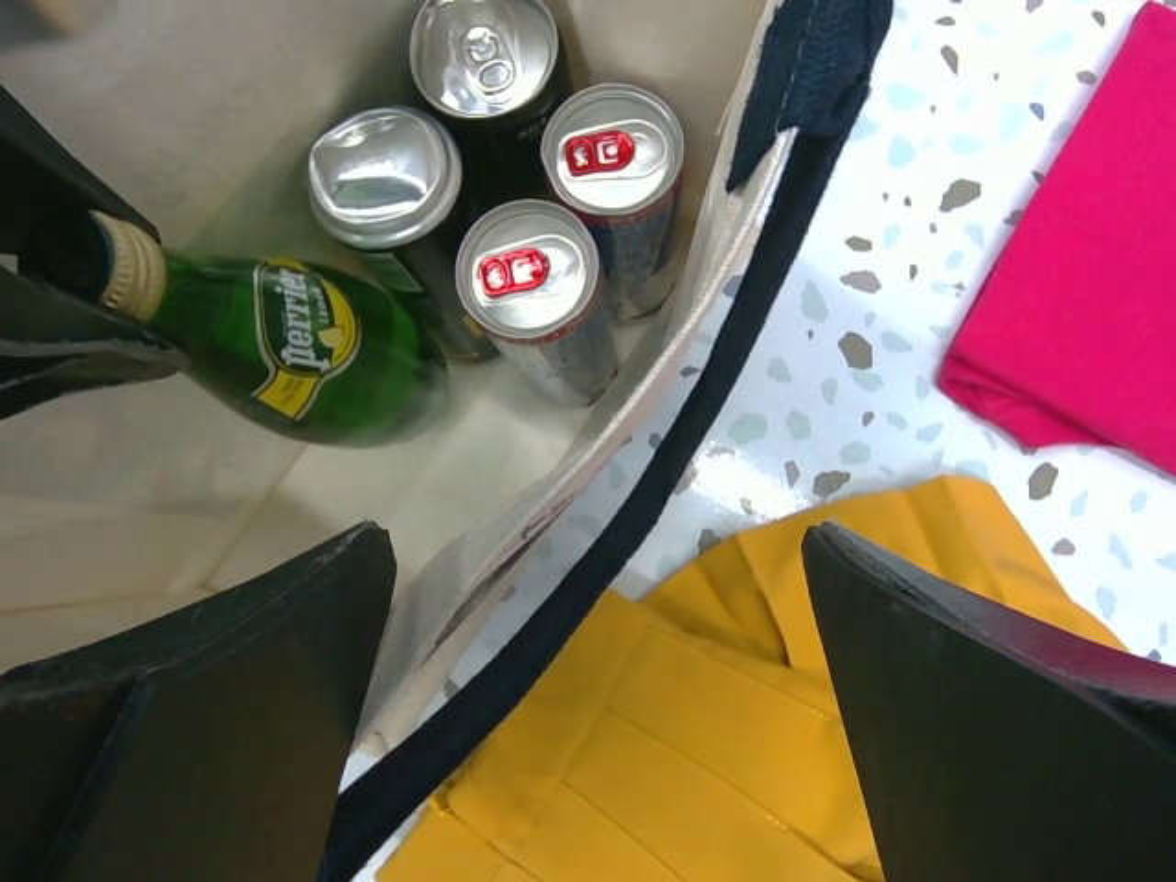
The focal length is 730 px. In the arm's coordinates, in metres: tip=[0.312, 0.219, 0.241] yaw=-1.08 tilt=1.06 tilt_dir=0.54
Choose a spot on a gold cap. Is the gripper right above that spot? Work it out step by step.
Gold cap: pixel (136, 283)
Where the gripper would land: (639, 566)
Gap right in the picture ≈ -0.108 m
Gap up in the picture ≈ 0.060 m
Picture right, in the arm's axes = (cos(yaw), sin(yaw)) = (cos(-1.08), sin(-1.08)) = (0.471, -0.882)
Picture up, in the arm's axes = (-sin(yaw), cos(yaw)) = (0.882, 0.471)
Move = gap right * picture right + gap up * picture up = -0.108 * (0.471, -0.882) + 0.060 * (0.882, 0.471) = (0.002, 0.124) m
Goal = tip + move = (0.312, 0.219) + (0.002, 0.124) = (0.314, 0.343) m
Length of the move = sqrt(0.002^2 + 0.124^2) = 0.124 m
Lined up (within 0.02 m)? 0.124 >= 0.02, so no
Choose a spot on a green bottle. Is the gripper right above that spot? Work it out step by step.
Green bottle: pixel (304, 348)
Where the gripper would land: (639, 566)
Gap right in the picture ≈ -0.101 m
Gap up in the picture ≈ 0.065 m
Picture right, in the arm's axes = (cos(yaw), sin(yaw)) = (cos(-1.08), sin(-1.08)) = (0.471, -0.882)
Picture up, in the arm's axes = (-sin(yaw), cos(yaw)) = (0.882, 0.471)
Move = gap right * picture right + gap up * picture up = -0.101 * (0.471, -0.882) + 0.065 * (0.882, 0.471) = (0.010, 0.120) m
Goal = tip + move = (0.312, 0.219) + (0.010, 0.120) = (0.322, 0.339) m
Length of the move = sqrt(0.010^2 + 0.120^2) = 0.120 m
Lined up (within 0.02 m)? 0.120 >= 0.02, so no
